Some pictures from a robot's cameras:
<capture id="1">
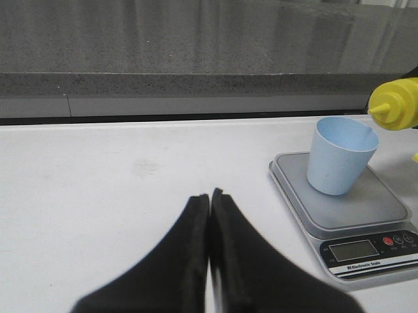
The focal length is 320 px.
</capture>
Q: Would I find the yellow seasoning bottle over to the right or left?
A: right
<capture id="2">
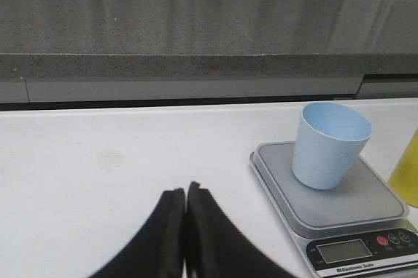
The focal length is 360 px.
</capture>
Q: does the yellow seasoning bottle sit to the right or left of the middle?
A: right
